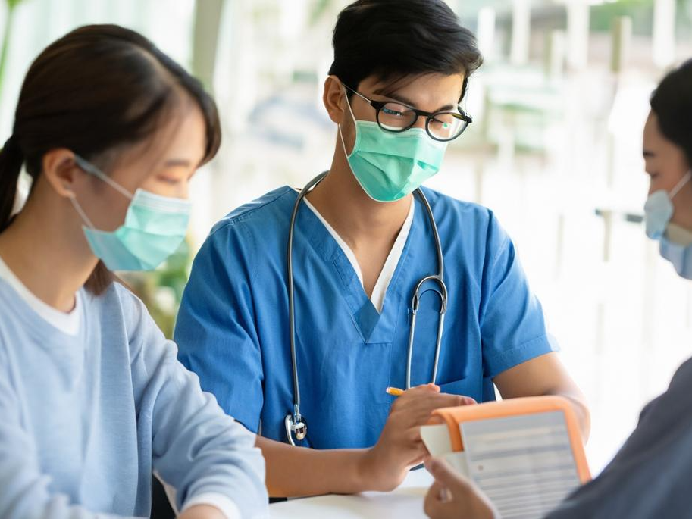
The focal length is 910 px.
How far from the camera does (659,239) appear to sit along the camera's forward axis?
1261mm

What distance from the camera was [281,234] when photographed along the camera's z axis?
1.72 meters

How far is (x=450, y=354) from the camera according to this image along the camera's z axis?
176 centimetres

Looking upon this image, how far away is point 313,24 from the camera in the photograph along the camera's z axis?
4029mm

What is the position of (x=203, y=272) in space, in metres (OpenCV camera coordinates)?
(-0.26, 0.02, 1.67)

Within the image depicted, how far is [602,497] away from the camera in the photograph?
1.05m

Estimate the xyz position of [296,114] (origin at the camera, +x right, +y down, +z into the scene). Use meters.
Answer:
(-0.22, -0.64, 3.97)

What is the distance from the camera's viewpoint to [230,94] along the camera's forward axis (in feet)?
12.9

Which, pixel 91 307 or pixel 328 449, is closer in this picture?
pixel 91 307

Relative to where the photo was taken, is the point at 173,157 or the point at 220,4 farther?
the point at 220,4

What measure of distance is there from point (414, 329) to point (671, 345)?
2.16 meters

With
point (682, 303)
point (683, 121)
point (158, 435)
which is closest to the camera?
point (683, 121)

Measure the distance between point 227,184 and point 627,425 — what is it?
1.92 metres

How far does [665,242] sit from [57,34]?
132 inches

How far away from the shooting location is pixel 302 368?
5.47 feet

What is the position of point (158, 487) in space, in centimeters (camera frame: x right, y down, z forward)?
(-30, 36, 143)

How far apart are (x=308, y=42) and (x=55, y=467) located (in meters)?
3.13

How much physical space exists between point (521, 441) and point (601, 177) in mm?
2271

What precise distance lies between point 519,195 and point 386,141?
6.99 feet

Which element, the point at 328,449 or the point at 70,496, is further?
the point at 328,449

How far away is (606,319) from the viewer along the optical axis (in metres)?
3.43

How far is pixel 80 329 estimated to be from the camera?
3.97ft

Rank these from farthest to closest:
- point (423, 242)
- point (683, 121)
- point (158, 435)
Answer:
point (423, 242), point (158, 435), point (683, 121)
